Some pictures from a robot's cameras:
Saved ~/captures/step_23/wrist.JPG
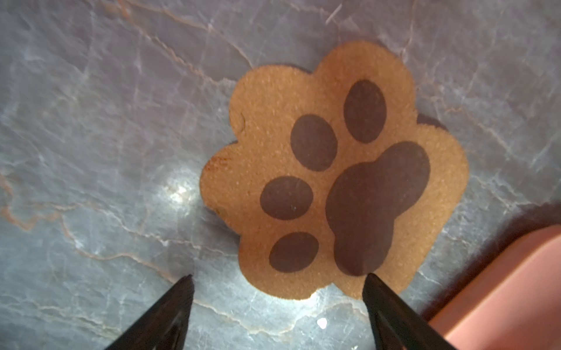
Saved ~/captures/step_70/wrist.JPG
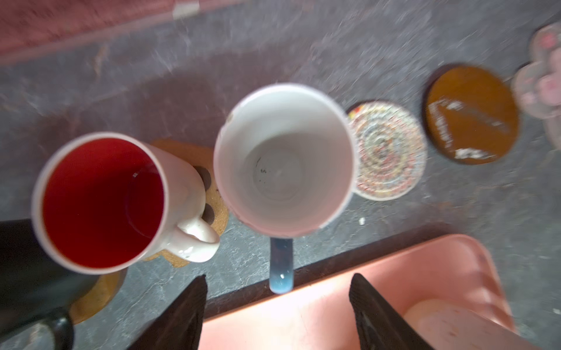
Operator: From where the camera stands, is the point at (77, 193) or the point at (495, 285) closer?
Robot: Weighing the point at (77, 193) against the point at (495, 285) for camera distance, the nearer is the point at (77, 193).
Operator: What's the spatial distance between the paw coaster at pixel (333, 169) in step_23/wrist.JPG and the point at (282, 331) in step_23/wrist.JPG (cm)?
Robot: From the paw coaster at pixel (333, 169) in step_23/wrist.JPG to the point at (282, 331) in step_23/wrist.JPG it is 9.2 centimeters.
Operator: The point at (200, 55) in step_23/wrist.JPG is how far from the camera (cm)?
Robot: The camera sees the point at (200, 55) in step_23/wrist.JPG at a depth of 8.5 centimeters.
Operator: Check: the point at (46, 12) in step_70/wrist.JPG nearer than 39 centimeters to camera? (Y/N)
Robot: Y
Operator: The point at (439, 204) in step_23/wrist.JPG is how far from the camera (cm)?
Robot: The camera is separated from the point at (439, 204) in step_23/wrist.JPG by 10.4 centimeters.
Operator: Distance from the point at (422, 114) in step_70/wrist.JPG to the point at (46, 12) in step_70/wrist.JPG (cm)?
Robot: The vector from the point at (46, 12) in step_70/wrist.JPG to the point at (422, 114) in step_70/wrist.JPG has a length of 44.0 centimeters.
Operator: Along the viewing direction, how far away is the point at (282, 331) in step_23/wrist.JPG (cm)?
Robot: The camera is separated from the point at (282, 331) in step_23/wrist.JPG by 11.4 centimeters.
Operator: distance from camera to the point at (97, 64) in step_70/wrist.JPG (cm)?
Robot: The scene depth at the point at (97, 64) in step_70/wrist.JPG is 22.9 centimeters.
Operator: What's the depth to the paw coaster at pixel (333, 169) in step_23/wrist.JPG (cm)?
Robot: The paw coaster at pixel (333, 169) in step_23/wrist.JPG lies at roughly 9.6 centimeters from the camera.
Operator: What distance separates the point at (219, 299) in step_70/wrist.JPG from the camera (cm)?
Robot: The point at (219, 299) in step_70/wrist.JPG sits 20.6 centimeters from the camera.
